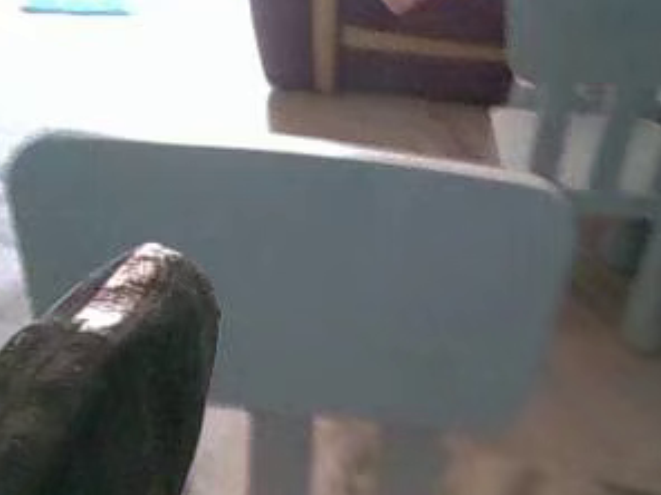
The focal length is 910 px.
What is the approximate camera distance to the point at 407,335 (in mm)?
595

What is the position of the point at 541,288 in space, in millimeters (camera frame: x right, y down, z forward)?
(136, 27, 572)

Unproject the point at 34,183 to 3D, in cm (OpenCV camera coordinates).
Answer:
(-18.6, -4.0, 60.0)

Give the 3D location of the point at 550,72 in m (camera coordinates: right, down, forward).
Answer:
(0.289, -0.229, 1.170)

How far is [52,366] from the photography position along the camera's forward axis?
0.242ft

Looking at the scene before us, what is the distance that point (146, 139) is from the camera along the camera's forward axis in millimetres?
581

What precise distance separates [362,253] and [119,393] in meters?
0.504

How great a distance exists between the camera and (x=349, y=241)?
578mm

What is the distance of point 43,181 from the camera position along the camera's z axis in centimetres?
59.8

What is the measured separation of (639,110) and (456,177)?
749 mm

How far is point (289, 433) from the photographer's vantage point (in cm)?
64.5

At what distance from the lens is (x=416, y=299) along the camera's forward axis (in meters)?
0.585

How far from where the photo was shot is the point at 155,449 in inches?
3.34

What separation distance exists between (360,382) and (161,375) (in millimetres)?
534

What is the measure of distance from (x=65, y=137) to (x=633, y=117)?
2.778 feet

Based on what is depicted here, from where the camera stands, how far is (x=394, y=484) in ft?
2.126
